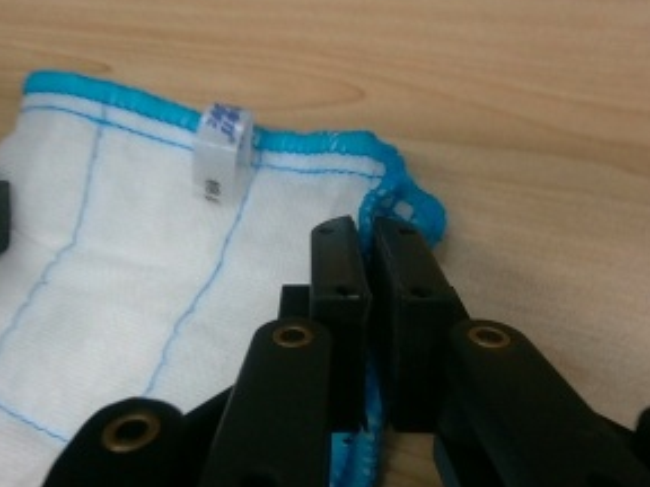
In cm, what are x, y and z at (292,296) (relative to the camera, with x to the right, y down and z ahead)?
(-0.6, 1.0, 8.9)

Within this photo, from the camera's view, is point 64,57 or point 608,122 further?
point 64,57

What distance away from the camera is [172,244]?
0.406 feet

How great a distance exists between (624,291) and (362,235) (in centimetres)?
5.9

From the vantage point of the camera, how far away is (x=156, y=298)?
0.116 meters

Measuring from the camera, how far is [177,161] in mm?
131

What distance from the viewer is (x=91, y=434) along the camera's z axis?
5.6 centimetres

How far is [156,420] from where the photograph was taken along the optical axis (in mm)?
58

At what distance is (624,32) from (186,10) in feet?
0.479

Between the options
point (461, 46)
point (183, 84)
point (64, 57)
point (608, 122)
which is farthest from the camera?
point (64, 57)

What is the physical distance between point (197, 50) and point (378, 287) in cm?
12.5

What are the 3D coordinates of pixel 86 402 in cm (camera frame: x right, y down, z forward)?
(-5.1, 3.4, 10.3)

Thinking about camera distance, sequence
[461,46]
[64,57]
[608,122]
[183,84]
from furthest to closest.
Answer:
[64,57], [183,84], [461,46], [608,122]

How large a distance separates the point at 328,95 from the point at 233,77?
3.5 centimetres

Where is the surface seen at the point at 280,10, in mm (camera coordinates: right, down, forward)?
(-16, -82, 170)

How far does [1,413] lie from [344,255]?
85 mm

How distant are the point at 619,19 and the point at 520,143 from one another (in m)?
0.049

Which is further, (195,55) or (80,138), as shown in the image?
(195,55)

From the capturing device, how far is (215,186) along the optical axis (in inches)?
4.79

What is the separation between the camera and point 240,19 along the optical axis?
174 millimetres

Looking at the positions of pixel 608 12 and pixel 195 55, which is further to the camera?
pixel 195 55

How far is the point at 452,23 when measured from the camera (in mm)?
150

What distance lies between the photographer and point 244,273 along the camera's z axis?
113mm
